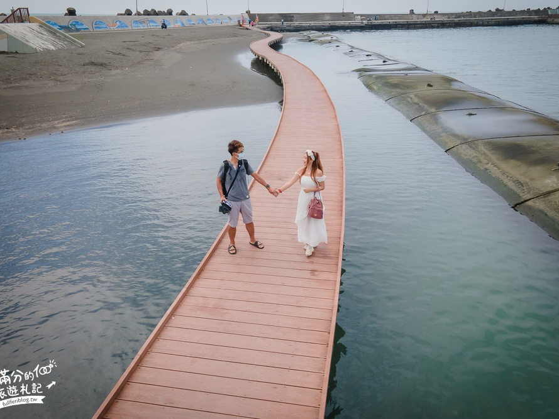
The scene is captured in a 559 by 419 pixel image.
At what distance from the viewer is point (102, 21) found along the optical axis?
53.2 metres

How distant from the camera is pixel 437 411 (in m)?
5.71

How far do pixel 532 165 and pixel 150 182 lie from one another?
12.9m

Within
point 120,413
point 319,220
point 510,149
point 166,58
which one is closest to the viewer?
point 120,413

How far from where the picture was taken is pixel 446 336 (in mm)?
7081

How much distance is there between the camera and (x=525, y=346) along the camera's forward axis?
22.3 ft

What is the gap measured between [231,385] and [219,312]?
59.6 inches

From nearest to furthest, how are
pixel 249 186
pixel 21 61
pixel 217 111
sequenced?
pixel 249 186, pixel 217 111, pixel 21 61

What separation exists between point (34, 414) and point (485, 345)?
7416 millimetres

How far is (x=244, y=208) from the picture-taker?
25.5 ft

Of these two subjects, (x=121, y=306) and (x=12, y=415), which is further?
(x=121, y=306)

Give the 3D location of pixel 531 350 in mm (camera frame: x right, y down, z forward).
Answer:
(4342, 2432, 6708)

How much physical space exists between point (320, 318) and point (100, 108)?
2088 centimetres

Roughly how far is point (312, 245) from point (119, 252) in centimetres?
507

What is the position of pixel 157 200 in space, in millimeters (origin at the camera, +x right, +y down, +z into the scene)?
(-3920, -302, 12620)

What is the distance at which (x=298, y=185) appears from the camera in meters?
11.7

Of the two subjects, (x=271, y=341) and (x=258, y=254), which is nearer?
(x=271, y=341)

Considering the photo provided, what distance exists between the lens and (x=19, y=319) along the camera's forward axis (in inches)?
303

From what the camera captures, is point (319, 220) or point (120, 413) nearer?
point (120, 413)

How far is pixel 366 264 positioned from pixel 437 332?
2.41 m

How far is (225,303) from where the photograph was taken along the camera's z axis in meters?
6.82

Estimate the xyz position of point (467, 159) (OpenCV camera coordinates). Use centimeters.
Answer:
(727, -192, 1505)

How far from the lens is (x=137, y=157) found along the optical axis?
16.0 metres
